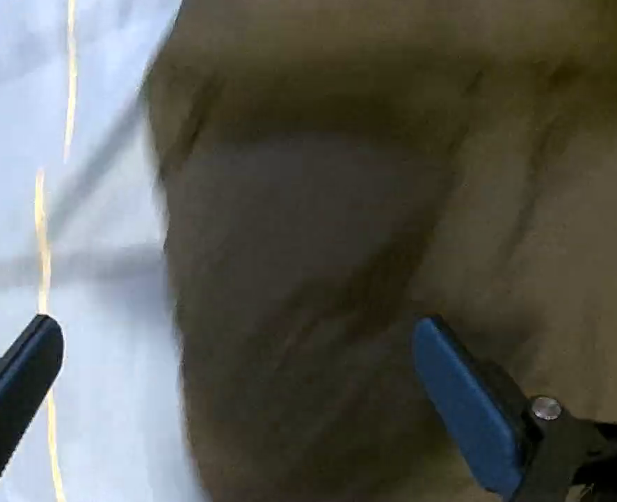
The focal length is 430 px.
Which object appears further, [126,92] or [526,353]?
[126,92]

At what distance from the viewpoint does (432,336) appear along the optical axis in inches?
4.26

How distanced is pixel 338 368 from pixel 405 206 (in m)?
0.063

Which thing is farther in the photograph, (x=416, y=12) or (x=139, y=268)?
(x=139, y=268)

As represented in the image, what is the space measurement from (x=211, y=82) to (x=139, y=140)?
65 mm

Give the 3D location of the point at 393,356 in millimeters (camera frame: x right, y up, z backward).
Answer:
(31, -38, -148)

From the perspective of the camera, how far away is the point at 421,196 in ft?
0.503

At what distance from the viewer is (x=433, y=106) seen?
0.510 ft

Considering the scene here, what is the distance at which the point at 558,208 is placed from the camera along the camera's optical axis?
0.154 m

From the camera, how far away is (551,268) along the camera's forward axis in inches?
5.91

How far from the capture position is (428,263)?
152mm

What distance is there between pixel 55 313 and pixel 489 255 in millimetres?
209

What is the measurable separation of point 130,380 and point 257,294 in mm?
93

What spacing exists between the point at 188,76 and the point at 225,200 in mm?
52

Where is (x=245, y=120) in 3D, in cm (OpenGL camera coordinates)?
(-2.4, 5.1, -16.0)

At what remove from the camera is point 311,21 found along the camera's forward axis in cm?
14.9

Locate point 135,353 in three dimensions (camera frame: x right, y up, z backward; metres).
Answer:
(-0.083, -0.052, -0.194)

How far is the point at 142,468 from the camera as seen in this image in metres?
0.191

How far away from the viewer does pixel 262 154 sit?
0.520 feet

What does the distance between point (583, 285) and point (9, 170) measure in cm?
30.3

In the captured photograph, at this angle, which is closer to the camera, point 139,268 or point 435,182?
point 435,182
